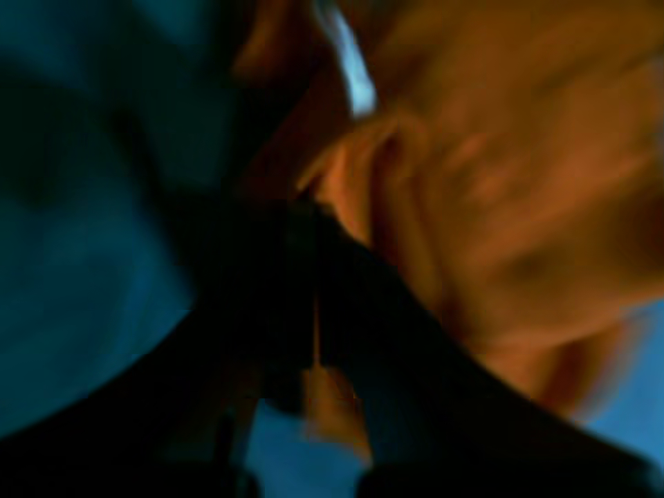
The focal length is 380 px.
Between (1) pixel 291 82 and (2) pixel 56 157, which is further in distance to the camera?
(1) pixel 291 82

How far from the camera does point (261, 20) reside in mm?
153

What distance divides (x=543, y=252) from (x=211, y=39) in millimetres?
169

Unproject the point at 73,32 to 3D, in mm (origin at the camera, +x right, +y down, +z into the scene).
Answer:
(-95, -80, 133)

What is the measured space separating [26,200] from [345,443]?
6.25 inches

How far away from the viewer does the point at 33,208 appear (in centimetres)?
12.5

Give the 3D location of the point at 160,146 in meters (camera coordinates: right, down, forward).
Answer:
(-0.067, -0.040, 0.144)

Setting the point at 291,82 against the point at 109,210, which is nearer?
the point at 109,210

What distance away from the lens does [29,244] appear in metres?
0.124

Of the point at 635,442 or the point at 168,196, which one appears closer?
the point at 168,196

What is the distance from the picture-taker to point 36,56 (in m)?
0.127

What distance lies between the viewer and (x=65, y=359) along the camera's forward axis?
0.126m

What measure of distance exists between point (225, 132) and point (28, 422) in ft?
0.414

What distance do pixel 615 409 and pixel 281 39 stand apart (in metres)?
0.313

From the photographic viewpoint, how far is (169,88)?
146 mm

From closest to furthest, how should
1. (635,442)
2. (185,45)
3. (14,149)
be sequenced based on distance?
(14,149)
(185,45)
(635,442)

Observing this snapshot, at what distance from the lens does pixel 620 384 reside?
0.273 meters

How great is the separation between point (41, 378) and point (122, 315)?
0.105 feet

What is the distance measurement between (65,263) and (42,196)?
0.024 metres

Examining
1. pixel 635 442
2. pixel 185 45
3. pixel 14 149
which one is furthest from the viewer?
pixel 635 442

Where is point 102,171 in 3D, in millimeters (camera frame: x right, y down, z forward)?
(-85, -29, 135)

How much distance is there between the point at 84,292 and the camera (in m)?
0.131

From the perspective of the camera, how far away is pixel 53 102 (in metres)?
0.129
